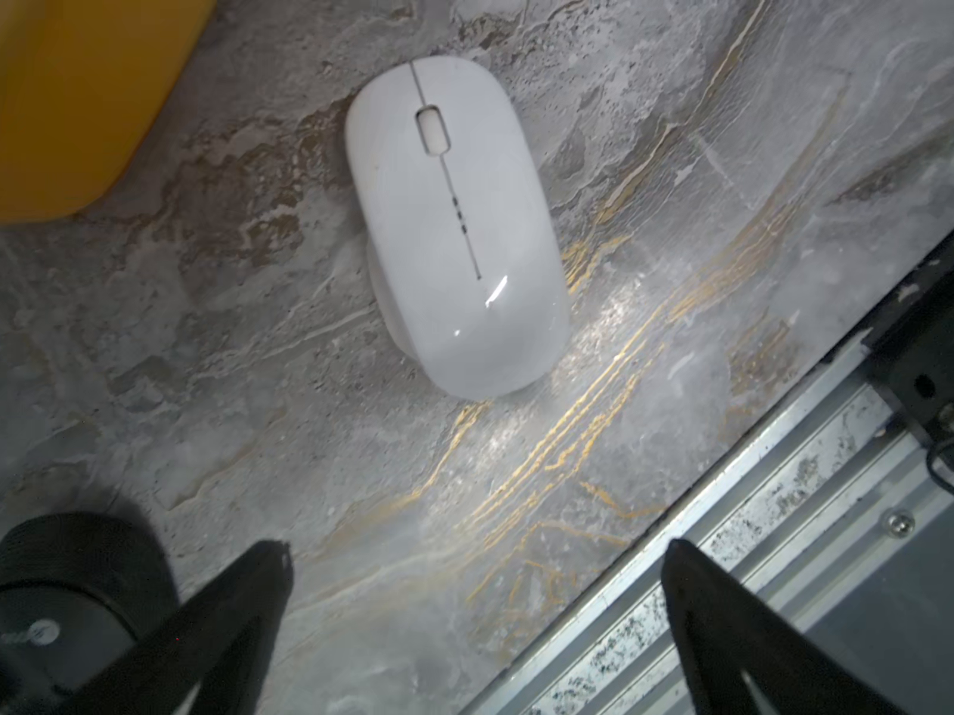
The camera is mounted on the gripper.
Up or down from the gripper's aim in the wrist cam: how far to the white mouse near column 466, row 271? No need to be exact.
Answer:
up: 0.05 metres
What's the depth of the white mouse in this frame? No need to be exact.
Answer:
0.13 metres
